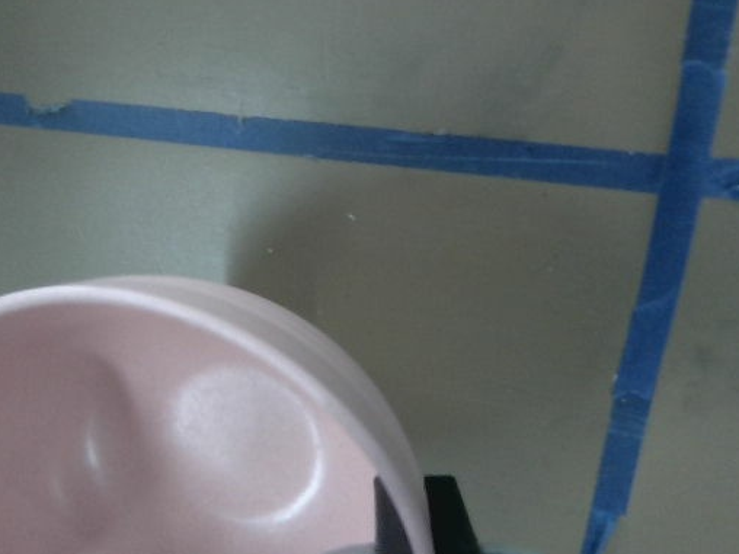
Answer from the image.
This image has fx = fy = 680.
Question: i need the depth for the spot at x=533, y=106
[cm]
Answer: 17.0cm

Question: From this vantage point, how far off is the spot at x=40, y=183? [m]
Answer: 0.213m

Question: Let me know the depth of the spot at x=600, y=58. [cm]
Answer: 16.3cm

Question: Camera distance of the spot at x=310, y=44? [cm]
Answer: 17.9cm

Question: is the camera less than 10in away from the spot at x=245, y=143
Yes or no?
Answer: yes

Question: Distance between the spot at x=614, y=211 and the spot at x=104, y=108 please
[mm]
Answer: 147mm

